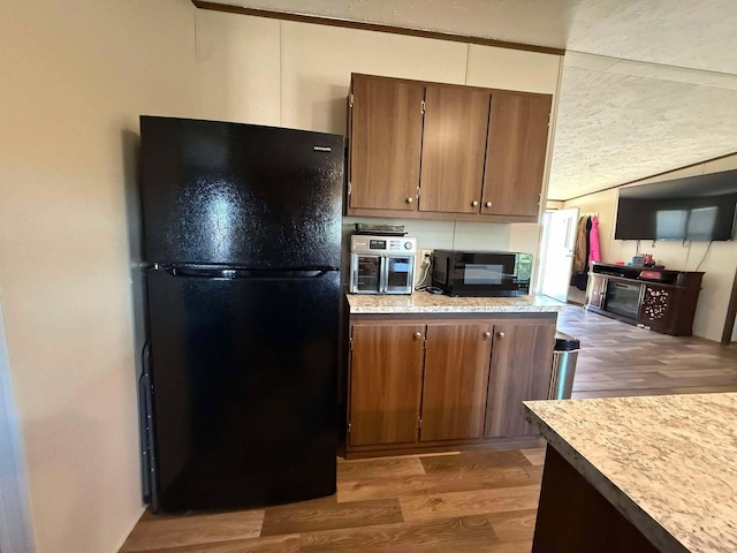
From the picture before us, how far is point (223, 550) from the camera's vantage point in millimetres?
1324

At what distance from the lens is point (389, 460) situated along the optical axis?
187 centimetres

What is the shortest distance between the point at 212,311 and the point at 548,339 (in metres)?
1.83

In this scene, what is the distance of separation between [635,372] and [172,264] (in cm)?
416

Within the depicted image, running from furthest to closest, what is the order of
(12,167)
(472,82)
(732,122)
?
1. (732,122)
2. (472,82)
3. (12,167)

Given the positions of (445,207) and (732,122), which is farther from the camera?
(732,122)

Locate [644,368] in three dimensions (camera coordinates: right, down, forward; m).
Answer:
(2.93, 0.97, 3.39)

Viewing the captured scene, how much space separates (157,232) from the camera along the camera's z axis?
128 centimetres

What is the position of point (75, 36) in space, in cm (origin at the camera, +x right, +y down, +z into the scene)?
(-95, -78, 103)

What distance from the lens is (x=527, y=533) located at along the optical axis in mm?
1444

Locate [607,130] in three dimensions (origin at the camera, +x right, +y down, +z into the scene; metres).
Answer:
(2.68, -1.63, 3.57)

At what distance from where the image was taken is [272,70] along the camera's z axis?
193 cm

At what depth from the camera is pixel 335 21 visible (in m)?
1.91

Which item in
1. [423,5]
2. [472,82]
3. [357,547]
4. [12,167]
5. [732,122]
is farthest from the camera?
[732,122]

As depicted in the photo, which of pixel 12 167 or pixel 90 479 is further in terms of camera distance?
pixel 90 479

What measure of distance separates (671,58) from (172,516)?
12.7 ft

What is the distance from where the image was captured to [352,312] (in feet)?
5.50

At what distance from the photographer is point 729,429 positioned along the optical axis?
70cm

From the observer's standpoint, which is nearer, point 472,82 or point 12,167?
point 12,167

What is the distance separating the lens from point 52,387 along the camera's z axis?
981 mm

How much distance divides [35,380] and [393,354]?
4.54 feet

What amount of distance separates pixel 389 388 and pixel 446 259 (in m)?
0.86

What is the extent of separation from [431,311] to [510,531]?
1.06 meters
